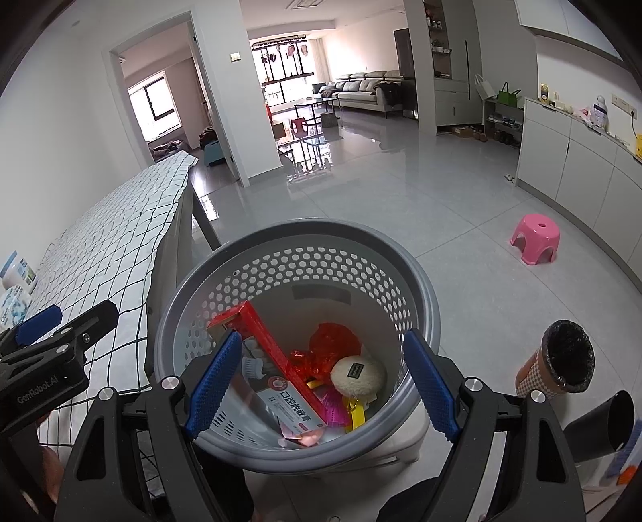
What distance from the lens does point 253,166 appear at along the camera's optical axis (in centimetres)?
222.5

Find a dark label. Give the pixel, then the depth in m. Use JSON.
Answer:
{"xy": [357, 374], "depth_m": 0.330}

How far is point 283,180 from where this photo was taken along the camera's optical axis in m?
2.212

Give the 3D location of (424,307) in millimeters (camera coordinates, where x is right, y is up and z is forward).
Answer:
(81, -26, 182)

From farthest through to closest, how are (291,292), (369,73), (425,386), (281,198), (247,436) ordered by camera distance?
1. (369,73)
2. (281,198)
3. (291,292)
4. (247,436)
5. (425,386)

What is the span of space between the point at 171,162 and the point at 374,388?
98.1 centimetres

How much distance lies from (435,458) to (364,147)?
285.9 centimetres

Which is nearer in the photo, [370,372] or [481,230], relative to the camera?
[370,372]

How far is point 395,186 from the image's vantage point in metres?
1.804

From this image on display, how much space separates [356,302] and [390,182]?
5.826ft

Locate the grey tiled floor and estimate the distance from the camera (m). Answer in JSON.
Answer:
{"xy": [401, 193], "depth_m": 1.719}

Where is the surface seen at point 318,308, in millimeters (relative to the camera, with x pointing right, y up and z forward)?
(-5, -53, 374)

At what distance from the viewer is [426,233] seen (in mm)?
1356

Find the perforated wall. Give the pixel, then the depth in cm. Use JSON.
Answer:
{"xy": [417, 281], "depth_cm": 20.1}

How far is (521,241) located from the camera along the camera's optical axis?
109.7 cm

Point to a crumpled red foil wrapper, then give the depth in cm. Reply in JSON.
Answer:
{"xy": [333, 341], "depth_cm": 36.2}

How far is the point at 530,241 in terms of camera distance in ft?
3.285

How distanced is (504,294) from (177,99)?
6674 mm

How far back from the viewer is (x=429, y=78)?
2158 millimetres

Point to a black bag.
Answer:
(562, 361)

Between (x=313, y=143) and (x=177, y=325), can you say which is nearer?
(x=177, y=325)

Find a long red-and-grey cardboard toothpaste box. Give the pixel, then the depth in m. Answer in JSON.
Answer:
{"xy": [281, 382], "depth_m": 0.285}

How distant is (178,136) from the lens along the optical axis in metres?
4.432
